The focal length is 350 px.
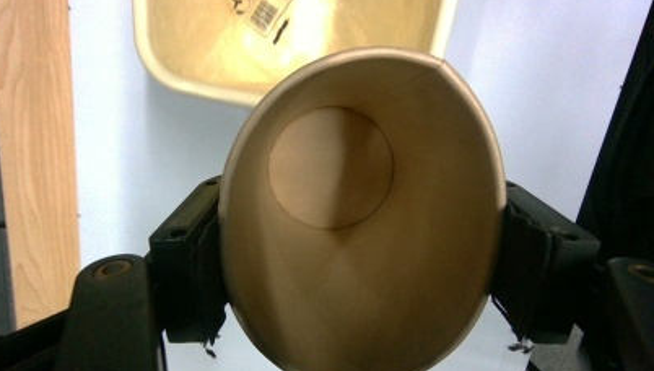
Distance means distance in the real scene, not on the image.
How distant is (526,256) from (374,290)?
1.86 inches

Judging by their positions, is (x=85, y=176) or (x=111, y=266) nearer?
(x=111, y=266)

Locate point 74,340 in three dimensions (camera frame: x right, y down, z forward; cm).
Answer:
(-3.6, 2.2, 5.0)

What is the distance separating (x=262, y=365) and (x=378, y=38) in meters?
0.367

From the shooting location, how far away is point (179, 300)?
0.229 feet

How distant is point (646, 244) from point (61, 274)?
0.604 metres

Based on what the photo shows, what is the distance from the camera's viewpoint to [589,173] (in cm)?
33.7

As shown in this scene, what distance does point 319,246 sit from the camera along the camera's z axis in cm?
14.3

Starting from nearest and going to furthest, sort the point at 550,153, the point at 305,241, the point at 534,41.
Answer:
1. the point at 305,241
2. the point at 534,41
3. the point at 550,153

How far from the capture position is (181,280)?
0.069 metres

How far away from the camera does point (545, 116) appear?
325 mm

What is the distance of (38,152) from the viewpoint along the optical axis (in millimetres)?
343

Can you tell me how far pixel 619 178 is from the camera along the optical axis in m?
0.339

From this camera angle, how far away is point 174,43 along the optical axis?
201 millimetres

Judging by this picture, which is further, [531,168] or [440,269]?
[531,168]

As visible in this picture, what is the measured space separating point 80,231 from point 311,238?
334 millimetres

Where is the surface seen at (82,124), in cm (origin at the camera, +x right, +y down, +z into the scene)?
(-23.7, -5.9, 33.5)

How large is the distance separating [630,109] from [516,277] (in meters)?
0.343

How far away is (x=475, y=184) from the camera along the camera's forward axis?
86 mm

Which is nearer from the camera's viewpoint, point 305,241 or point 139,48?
point 305,241

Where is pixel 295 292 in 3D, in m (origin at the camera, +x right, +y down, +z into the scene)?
(-0.009, 0.031, 0.103)

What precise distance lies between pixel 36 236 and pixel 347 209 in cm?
38.0

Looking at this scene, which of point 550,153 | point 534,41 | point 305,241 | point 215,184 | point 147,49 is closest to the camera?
point 215,184
